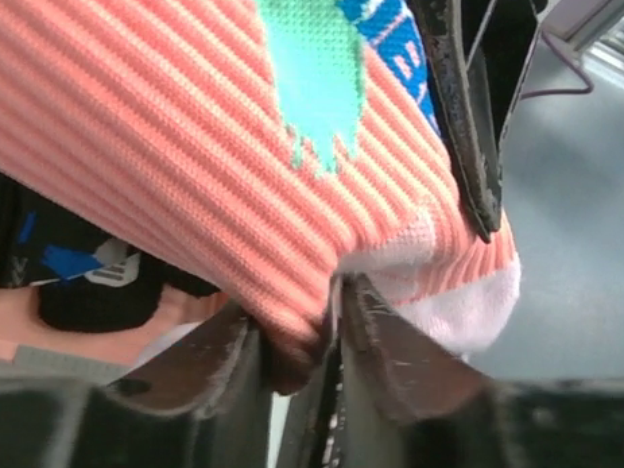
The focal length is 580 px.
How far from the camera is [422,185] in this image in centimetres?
12.2

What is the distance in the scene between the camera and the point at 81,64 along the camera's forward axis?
0.303ft

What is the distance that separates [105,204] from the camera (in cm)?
10.7

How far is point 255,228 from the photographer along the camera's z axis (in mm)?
103

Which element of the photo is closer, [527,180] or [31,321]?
[31,321]

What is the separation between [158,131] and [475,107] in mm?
88

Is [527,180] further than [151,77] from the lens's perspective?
Yes

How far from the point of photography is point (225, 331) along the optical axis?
0.099 meters

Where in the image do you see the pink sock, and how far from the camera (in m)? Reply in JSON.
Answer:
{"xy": [144, 58], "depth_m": 0.094}

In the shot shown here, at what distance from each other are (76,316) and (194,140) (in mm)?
382

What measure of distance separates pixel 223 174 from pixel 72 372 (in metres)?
0.310

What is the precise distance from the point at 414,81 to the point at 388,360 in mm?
60

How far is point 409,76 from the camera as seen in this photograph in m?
0.117

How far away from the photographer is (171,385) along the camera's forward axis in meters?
0.078

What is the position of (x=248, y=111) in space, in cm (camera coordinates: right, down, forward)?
(-1.1, -2.2, 10.1)

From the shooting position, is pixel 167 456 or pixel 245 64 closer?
pixel 167 456

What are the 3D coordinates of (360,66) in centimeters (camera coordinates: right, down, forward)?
(0.9, -3.3, 11.2)

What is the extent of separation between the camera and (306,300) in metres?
0.110
